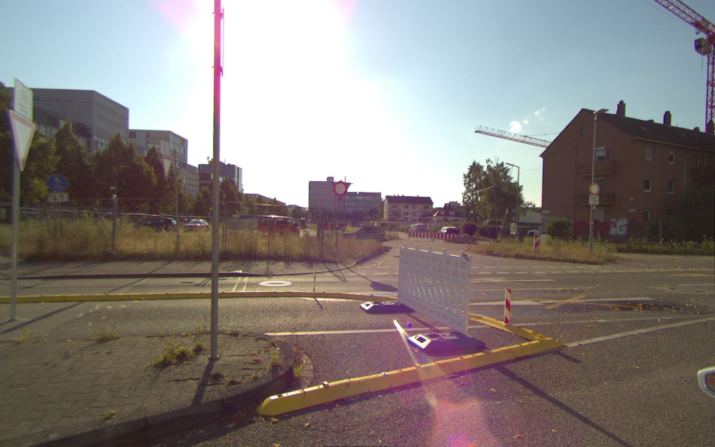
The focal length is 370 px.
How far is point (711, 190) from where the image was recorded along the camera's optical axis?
31149mm

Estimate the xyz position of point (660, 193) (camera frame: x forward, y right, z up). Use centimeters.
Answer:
(3502, 2867, 304)

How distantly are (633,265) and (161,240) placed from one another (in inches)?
714

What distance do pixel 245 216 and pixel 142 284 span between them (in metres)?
59.5

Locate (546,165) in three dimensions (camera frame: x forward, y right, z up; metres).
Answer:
(40.79, 20.72, 6.51)

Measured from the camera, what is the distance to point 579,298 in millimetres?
7580

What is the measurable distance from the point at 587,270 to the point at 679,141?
33965 millimetres

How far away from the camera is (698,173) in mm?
35709

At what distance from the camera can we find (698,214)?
30.8m

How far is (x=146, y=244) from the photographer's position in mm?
12702

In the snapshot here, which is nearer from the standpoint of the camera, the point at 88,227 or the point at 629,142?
the point at 88,227

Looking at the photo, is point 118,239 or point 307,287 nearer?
point 307,287

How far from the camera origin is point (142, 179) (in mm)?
53692

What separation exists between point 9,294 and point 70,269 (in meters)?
3.54

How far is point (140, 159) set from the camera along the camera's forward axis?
5375cm

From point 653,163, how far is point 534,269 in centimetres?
3105

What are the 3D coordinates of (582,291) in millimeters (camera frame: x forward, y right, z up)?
(8412, 5105, -1439)

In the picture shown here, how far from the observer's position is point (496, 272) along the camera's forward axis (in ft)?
39.3

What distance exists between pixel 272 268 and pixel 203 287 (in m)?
3.32

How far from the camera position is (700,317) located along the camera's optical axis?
6.20 metres

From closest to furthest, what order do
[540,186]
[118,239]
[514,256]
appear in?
[118,239], [514,256], [540,186]

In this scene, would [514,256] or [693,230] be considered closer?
[514,256]

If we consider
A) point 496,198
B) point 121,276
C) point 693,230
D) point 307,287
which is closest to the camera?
point 307,287
